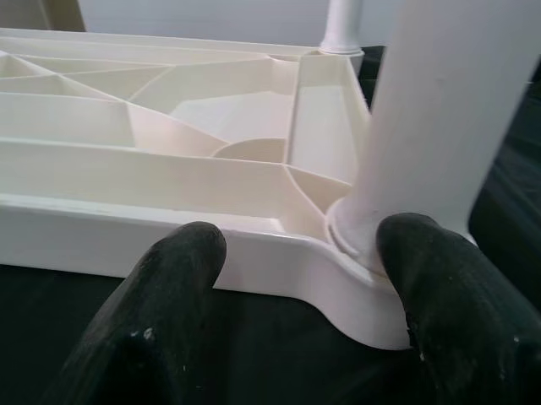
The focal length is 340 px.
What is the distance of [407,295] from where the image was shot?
82mm

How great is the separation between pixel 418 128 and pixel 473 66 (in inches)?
0.68

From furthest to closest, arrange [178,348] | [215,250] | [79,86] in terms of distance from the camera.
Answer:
[79,86], [215,250], [178,348]

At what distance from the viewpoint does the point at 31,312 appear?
12.5cm

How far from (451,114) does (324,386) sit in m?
0.089

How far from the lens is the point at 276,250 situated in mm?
120

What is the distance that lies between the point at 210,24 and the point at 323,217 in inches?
16.28

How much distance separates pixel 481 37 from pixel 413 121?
22mm

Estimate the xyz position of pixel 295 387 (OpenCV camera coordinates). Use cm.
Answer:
(0.8, 6.1, 10.9)

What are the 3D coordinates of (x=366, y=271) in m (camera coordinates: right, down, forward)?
(0.031, 0.023, 0.108)

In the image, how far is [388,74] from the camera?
84 millimetres

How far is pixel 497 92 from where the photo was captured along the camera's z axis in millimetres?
77

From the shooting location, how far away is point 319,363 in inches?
4.50

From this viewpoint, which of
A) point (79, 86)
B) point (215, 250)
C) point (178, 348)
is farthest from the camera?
point (79, 86)

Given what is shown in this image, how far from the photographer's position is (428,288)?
71 mm

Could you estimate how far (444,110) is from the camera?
80 mm

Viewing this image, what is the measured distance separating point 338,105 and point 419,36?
19.5cm

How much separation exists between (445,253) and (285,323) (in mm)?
72

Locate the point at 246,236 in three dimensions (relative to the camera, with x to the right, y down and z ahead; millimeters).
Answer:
(-8, 13, 118)

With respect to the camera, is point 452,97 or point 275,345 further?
point 275,345

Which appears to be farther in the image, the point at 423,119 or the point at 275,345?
the point at 275,345

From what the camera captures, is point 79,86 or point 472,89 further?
point 79,86

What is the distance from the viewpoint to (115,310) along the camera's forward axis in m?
0.060
